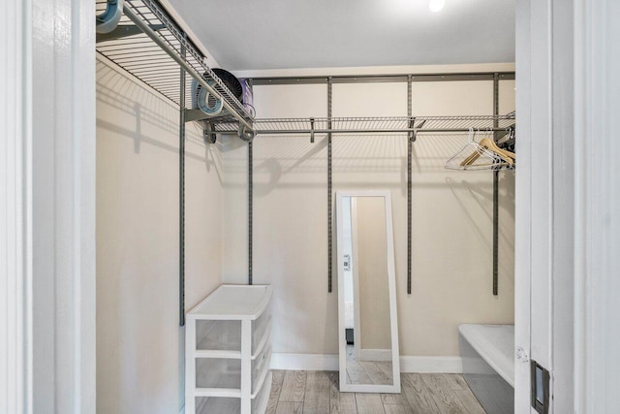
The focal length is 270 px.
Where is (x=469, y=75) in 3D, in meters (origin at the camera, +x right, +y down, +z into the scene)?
(1.25, -1.04, 2.09)

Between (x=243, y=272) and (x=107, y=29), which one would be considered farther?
(x=243, y=272)

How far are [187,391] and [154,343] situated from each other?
0.40 m

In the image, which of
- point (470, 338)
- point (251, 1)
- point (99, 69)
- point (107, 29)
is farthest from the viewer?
point (470, 338)

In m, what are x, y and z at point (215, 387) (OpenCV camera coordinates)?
(-0.53, 1.01, 1.49)

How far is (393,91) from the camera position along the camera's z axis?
6.95 feet

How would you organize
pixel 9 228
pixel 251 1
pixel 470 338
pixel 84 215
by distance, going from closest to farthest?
pixel 9 228 < pixel 84 215 < pixel 251 1 < pixel 470 338

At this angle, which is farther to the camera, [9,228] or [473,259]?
[473,259]

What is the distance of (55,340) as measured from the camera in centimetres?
41

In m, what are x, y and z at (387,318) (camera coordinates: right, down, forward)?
(0.59, 0.85, 2.03)

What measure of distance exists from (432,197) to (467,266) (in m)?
0.61

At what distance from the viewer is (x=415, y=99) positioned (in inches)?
83.0

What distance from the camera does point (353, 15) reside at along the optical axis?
1.50 m

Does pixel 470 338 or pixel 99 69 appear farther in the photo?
pixel 470 338

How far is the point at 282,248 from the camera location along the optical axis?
215 cm

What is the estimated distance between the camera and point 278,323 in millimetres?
2158

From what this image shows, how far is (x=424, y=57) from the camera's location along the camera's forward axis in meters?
1.97

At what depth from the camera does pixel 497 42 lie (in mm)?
1776

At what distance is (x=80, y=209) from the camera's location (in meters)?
0.45

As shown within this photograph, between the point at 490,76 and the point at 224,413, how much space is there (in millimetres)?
2965

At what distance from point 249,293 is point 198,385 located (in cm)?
61

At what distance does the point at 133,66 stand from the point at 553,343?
5.08 ft

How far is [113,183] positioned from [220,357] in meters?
1.03
